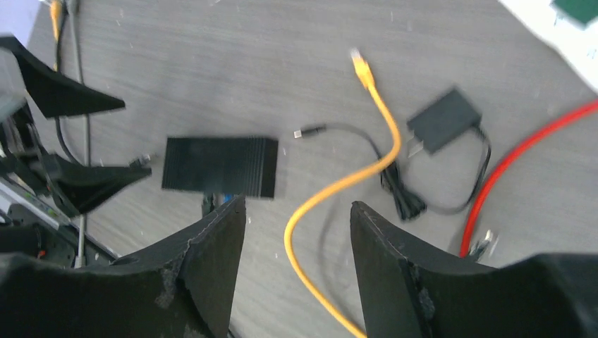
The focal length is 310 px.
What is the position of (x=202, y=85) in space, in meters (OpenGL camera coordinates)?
(-0.127, 0.109, -0.391)

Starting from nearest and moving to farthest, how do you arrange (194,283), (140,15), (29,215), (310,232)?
(194,283)
(310,232)
(140,15)
(29,215)

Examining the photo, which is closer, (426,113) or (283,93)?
(426,113)

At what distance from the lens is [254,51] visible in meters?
0.36

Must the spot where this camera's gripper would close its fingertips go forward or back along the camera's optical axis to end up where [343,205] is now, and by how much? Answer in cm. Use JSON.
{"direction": "forward", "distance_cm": 15.2}

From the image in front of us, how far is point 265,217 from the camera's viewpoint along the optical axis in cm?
33.4

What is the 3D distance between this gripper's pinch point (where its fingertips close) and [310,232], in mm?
170

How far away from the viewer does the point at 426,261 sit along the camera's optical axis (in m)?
0.07

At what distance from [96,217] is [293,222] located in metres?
0.33

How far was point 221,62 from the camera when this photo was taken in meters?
0.38

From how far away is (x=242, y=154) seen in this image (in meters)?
0.32

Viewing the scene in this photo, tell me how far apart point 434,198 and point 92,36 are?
57.1cm

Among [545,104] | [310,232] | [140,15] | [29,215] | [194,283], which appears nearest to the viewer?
[194,283]

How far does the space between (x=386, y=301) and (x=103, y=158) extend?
1.624 ft

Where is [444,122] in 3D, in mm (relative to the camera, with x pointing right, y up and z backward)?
(119, 39, -252)

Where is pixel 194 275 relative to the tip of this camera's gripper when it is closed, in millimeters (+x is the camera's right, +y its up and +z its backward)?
(-25, -11, 69)

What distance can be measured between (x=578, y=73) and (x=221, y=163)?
327 millimetres

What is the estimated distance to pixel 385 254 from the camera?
8.2 centimetres

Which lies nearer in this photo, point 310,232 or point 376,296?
point 376,296

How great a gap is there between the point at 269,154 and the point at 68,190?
18.3cm

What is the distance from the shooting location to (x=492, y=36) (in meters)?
0.26

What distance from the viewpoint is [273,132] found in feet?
1.12

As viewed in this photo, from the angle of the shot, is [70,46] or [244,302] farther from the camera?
[70,46]

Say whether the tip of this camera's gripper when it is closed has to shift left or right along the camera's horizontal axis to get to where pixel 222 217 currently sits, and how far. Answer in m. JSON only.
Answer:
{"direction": "left", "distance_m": 0.026}

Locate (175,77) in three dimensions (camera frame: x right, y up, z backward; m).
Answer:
(-0.171, 0.127, -0.412)

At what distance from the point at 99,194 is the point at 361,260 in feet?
0.95

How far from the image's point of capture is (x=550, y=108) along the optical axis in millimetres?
242
